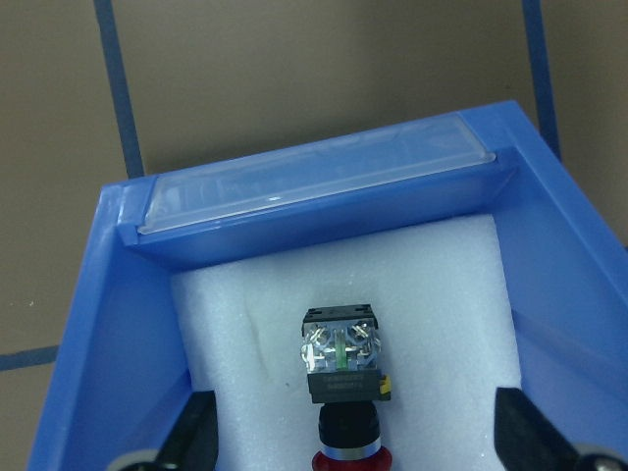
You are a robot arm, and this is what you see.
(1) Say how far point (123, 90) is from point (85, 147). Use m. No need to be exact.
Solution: 0.04 m.
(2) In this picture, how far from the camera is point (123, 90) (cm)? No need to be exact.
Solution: 26 cm.
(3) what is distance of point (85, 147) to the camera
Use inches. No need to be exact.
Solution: 10 in.
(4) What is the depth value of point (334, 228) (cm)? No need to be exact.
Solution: 22 cm.
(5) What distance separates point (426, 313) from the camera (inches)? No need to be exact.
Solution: 9 in.
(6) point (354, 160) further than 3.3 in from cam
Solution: Yes.
